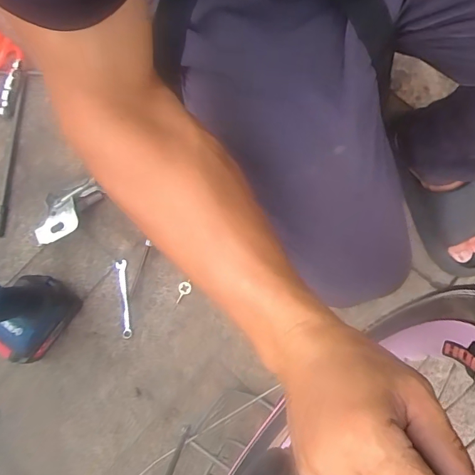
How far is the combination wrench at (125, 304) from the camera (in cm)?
63.7
